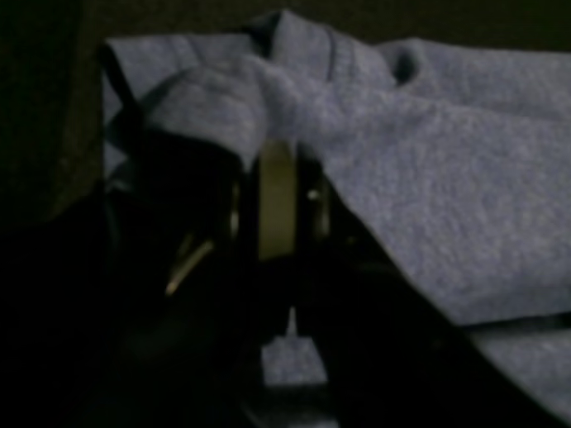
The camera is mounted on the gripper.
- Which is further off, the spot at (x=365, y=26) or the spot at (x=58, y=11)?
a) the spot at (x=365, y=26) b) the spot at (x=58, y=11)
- a
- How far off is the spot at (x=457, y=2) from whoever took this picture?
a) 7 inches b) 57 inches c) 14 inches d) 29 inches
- a
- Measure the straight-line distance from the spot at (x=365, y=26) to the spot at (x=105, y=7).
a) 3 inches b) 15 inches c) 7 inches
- a
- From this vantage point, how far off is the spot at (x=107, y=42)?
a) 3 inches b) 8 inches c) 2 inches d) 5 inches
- d
